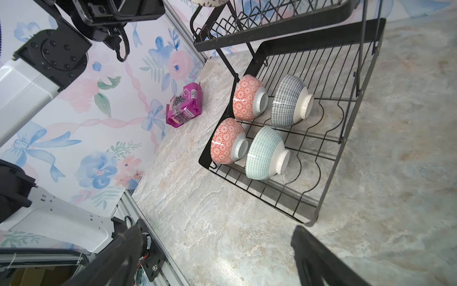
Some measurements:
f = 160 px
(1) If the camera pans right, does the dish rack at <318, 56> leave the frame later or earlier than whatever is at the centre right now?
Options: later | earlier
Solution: later
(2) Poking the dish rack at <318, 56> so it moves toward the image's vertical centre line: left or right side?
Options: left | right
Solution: right
